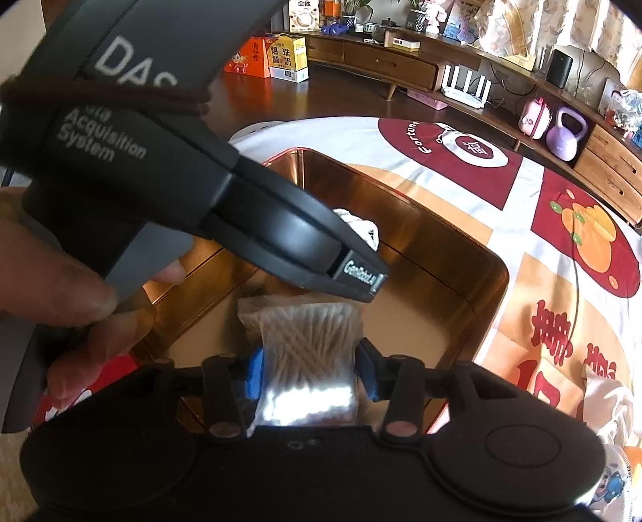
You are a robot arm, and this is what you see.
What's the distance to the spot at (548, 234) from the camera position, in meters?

~0.26 m

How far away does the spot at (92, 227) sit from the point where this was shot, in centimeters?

~7 cm

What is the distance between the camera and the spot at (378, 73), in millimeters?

~1419 mm

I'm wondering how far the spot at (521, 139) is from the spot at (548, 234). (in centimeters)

~134 cm

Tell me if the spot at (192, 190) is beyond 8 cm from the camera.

no

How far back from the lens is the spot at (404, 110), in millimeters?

~1477 mm

